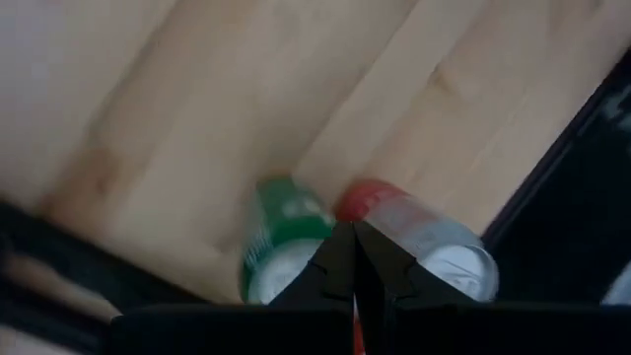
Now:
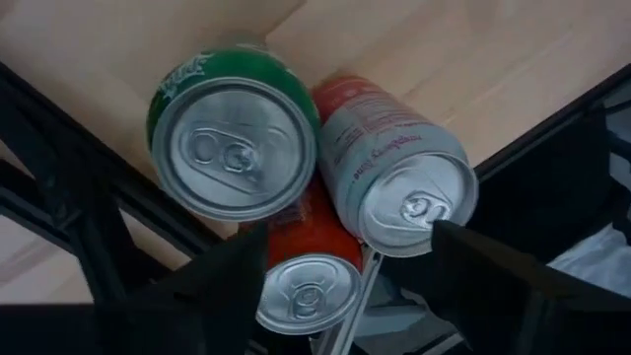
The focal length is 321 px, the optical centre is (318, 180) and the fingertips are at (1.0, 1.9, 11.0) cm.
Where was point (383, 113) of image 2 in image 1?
[400, 219]
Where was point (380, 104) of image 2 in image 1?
[397, 211]
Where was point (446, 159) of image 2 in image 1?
[459, 245]
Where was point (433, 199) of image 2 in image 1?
[460, 278]
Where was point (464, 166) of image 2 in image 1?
[476, 246]
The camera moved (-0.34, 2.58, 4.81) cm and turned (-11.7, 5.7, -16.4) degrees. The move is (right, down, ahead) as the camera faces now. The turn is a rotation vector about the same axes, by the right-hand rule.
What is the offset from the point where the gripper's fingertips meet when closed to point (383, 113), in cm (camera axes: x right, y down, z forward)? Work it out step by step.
In image 1: (400, 219)
Lens distortion: small
With the camera's turn undone = (400, 219) rotated by (11.7, -5.7, 16.4) degrees = (362, 170)
Shift in y = 170 - 113 = 57 px
Pixels from centre = 170 - 180 = -10 px
Depth = (focal length * move down - pixels from centre * move ahead) / shift = (321 * 2.58 - (-10) * 4.81) / 57 = (828.18 - (-48.1)) / 57 = 876.28 / 57 = 15.4 cm
Right of the camera = (x - centre x) * depth / focal length = (383 - 318) * 15.4 / 321 = 3.1 cm
Down from the camera = (y - centre y) * depth / focal length = (113 - 180) * 15.4 / 321 = -3.2 cm
From the fingertips = (right, down, depth) - fingertips = (3.1, -3.2, 15.4) - (1.0, 1.9, 11.0) = (2.1, -5.1, 4.4) cm
Between the fingers? no
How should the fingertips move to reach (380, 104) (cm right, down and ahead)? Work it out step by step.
In image 1: (397, 211)
Lens distortion: small
With the camera's turn undone = (397, 211) rotated by (11.7, -5.7, 16.4) degrees = (361, 162)
Shift in y = 162 - 104 = 58 px
Pixels from centre = 162 - 180 = -18 px
Depth = (focal length * move down - pixels from centre * move ahead) / shift = (321 * 2.58 - (-18) * 4.81) / 58 = (828.18 - (-86.58)) / 58 = 914.76 / 58 = 15.8 cm
Right of the camera = (x - centre x) * depth / focal length = (380 - 318) * 15.8 / 321 = 3.1 cm
Down from the camera = (y - centre y) * depth / focal length = (104 - 180) * 15.8 / 321 = -3.7 cm
From the fingertips = (right, down, depth) - fingertips = (3.1, -3.7, 15.8) - (1.0, 1.9, 11.0) = (2.1, -5.6, 4.8) cm
Between the fingers? no
